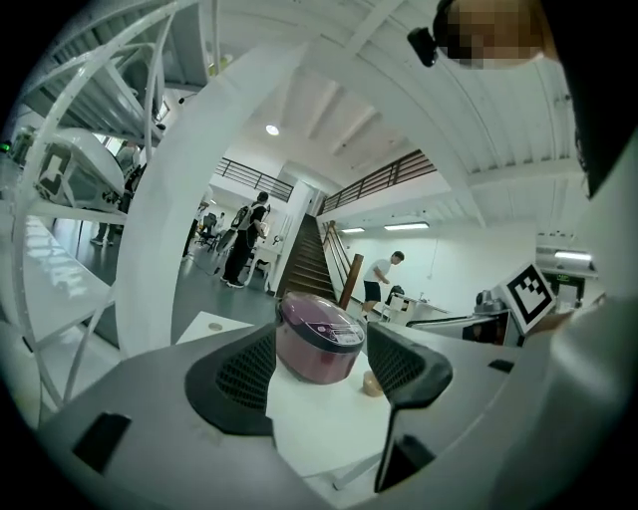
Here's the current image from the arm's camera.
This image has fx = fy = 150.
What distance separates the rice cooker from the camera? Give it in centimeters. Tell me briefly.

It's 35 cm away.

